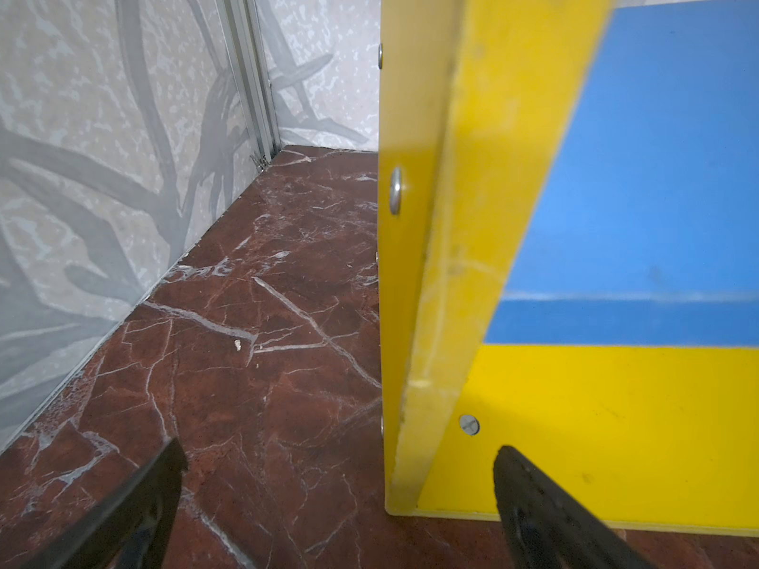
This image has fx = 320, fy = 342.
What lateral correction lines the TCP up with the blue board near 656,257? Maybe 5.3 cm right.
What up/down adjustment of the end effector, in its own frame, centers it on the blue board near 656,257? A correction of 6.8 cm up.
